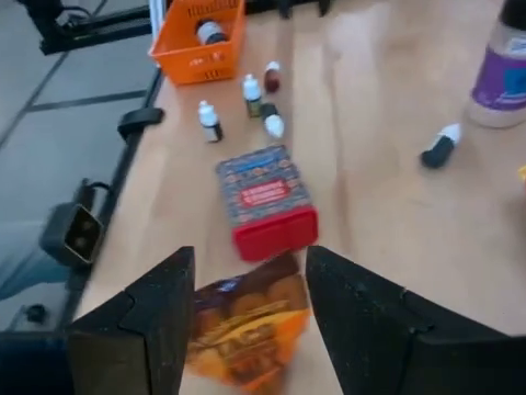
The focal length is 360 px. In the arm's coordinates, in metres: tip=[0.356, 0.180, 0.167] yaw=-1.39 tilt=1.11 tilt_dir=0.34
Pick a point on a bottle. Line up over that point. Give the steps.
Bottle: pixel (251, 87)
Spot straight below the gripper: (311, 391)
Error right in the image: about -0.008 m
Error up in the image: about 0.285 m
Image right, in the arm's axes = (cos(yaw), sin(yaw)) = (cos(-1.39), sin(-1.39)) = (0.180, -0.984)
Image up, in the arm's axes = (-sin(yaw), cos(yaw)) = (0.984, 0.180)
Move = error right * image right + error up * image up = -0.008 * (0.180, -0.984) + 0.285 * (0.984, 0.180) = (0.279, 0.059) m
Target = tip + move = (0.356, 0.180) + (0.279, 0.059) = (0.635, 0.239) m
Length of the move = sqrt(0.279^2 + 0.059^2) = 0.285 m
Lined up before moving (within 0.02 m)? 0.285 >= 0.02, so no
